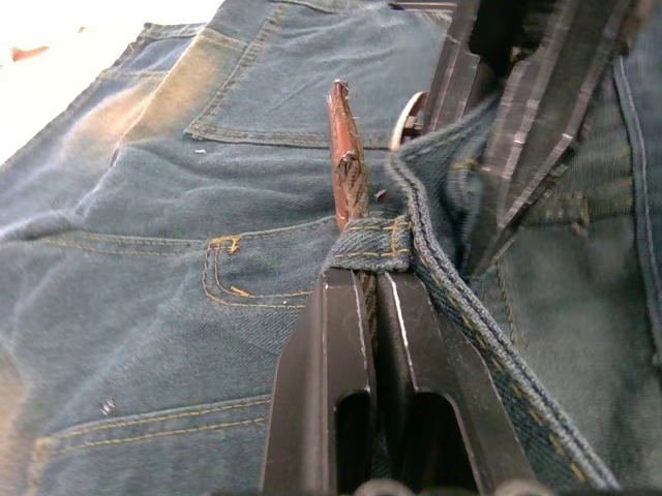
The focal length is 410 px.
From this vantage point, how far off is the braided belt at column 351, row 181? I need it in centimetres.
10 cm

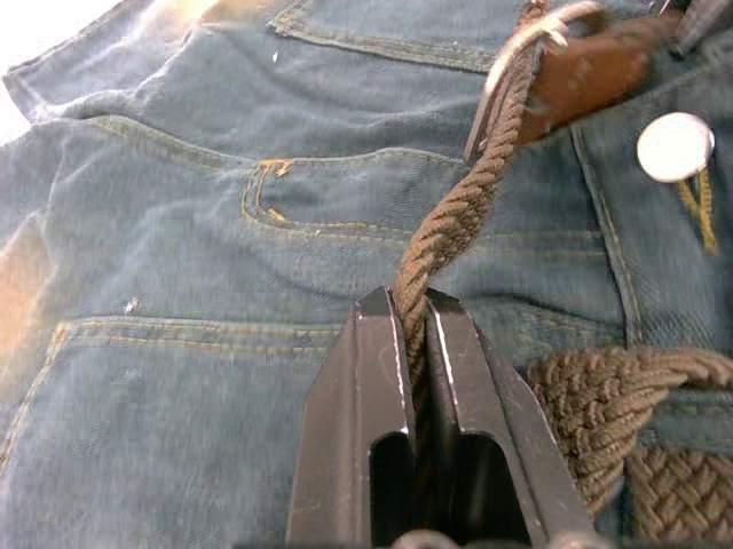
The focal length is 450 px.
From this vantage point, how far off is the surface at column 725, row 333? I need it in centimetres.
10 cm

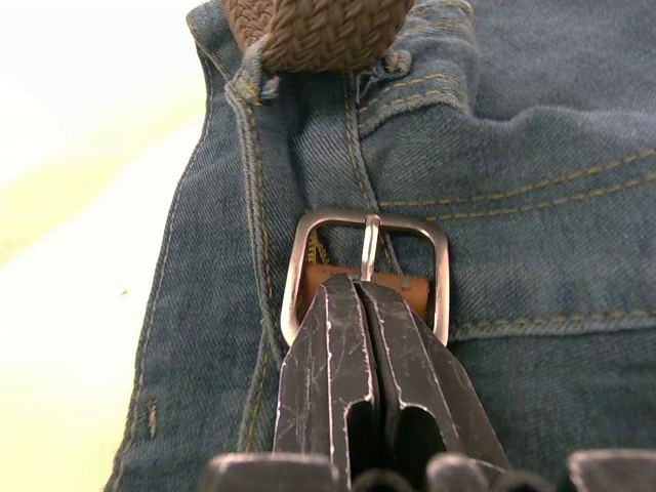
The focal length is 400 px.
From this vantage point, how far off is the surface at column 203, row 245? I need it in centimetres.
12 cm

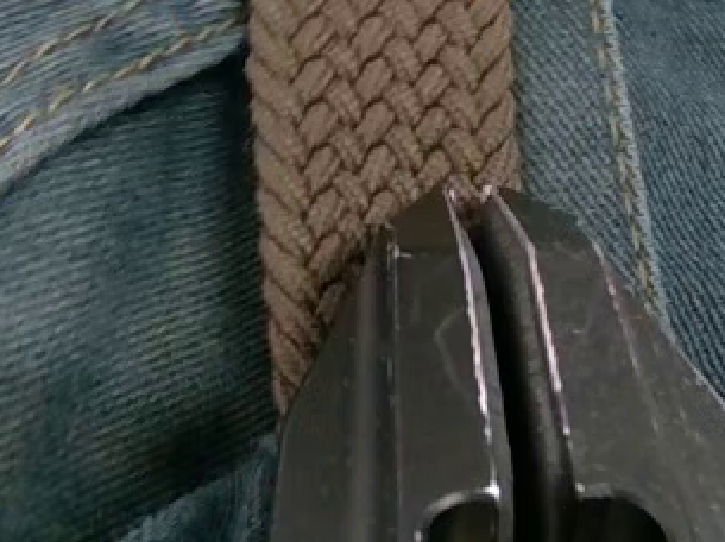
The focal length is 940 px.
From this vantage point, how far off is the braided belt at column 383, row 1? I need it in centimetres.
10 cm

